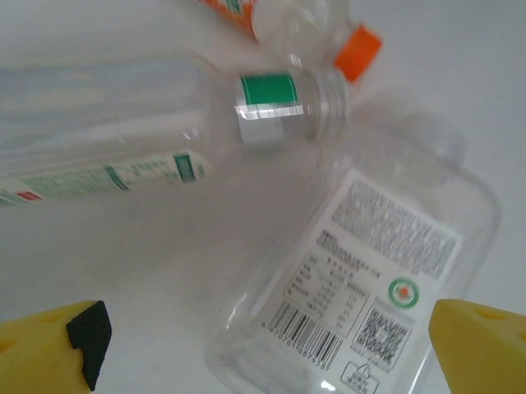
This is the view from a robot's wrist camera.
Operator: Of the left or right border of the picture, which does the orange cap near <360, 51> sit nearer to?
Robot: right
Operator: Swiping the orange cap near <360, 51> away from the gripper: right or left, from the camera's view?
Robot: right
